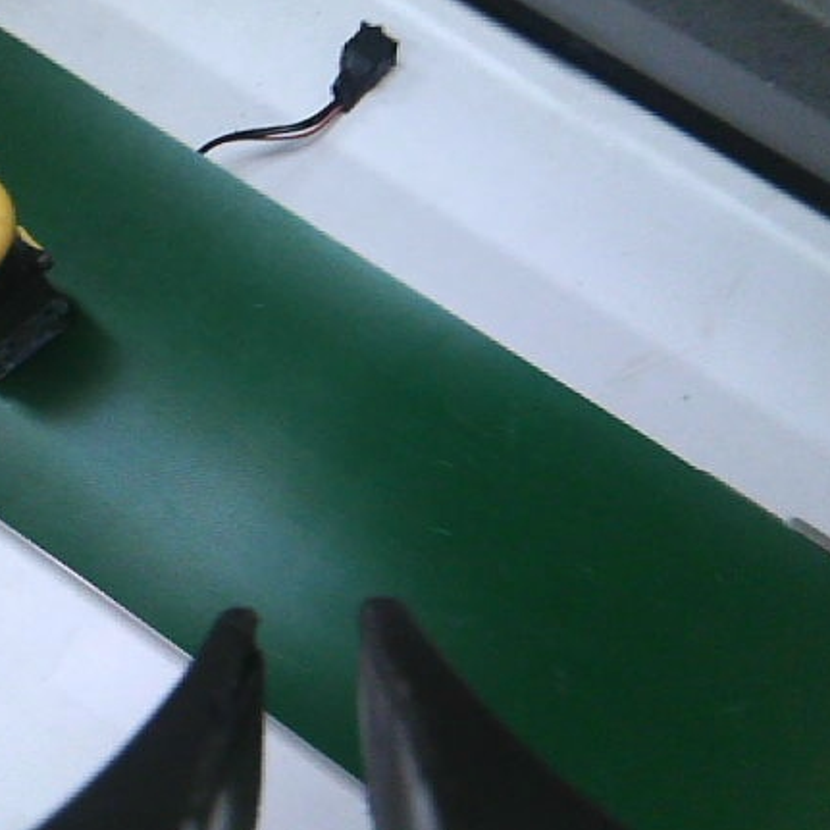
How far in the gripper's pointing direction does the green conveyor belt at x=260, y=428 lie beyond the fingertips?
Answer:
Around 196mm forward.
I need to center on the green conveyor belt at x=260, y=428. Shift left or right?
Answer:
Hmm, left.
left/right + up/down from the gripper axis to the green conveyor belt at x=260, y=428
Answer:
It's 20mm left and 42mm down in the gripper's frame.
